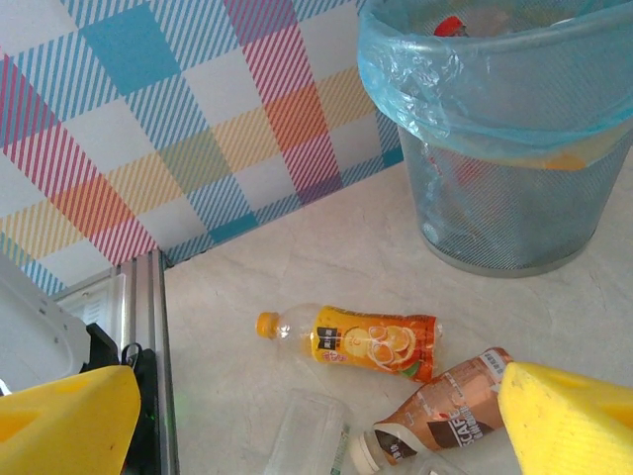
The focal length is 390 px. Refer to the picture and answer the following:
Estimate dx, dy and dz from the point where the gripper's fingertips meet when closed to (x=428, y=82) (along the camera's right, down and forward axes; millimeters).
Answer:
(85, -151, 194)

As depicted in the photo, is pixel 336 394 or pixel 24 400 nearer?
pixel 24 400

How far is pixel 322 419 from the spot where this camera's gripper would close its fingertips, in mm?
283

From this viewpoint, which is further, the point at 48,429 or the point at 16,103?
the point at 16,103

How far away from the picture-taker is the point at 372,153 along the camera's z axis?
2.345ft

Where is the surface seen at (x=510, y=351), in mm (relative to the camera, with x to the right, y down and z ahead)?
(203, 115, 393)

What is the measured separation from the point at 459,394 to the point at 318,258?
0.279 metres

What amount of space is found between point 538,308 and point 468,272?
0.085 meters

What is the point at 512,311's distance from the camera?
1.389 ft

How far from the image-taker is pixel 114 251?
662mm

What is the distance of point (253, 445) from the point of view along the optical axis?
398 mm

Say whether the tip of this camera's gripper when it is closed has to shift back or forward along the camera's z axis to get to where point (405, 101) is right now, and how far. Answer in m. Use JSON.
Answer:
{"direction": "forward", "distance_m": 0.222}

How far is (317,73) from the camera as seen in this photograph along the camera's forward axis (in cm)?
58.9

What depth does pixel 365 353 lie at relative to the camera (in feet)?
1.258

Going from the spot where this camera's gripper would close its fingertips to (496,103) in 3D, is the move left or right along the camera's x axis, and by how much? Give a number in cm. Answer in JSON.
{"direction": "right", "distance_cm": 12.9}

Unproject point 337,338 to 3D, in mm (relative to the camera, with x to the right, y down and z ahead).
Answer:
(26, 102, 395)

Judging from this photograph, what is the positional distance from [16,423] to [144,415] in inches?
16.86

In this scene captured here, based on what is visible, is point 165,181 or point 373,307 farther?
point 165,181

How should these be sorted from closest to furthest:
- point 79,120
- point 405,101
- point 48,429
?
1. point 48,429
2. point 405,101
3. point 79,120

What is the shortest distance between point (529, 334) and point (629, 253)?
0.518 feet

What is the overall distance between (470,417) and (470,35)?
1.331ft

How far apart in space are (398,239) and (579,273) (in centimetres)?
21.4

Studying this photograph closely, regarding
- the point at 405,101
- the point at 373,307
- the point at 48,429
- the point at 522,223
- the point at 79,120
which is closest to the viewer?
the point at 48,429

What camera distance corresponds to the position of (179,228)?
26.60 inches

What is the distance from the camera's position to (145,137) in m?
0.563

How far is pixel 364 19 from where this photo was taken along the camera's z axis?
345mm

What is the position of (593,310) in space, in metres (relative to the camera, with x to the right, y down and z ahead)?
(0.292, 0.074, 0.399)
